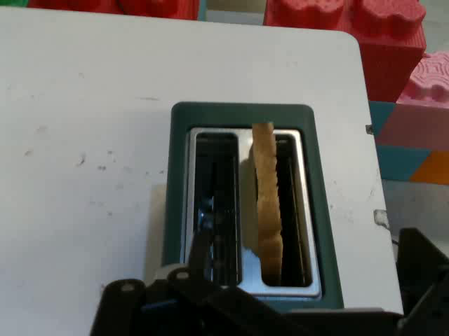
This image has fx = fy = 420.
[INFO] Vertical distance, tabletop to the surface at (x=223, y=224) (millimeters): 74
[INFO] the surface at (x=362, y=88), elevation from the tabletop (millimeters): 0
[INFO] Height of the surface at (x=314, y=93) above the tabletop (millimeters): 0
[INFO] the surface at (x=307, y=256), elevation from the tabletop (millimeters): 155
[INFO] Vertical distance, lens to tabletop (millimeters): 441
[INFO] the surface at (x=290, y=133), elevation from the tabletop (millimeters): 159
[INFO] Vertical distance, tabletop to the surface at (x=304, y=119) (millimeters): 159
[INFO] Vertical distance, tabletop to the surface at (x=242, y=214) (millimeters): 157
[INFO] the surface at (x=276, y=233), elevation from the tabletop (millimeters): 183
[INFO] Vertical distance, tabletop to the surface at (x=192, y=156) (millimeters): 155
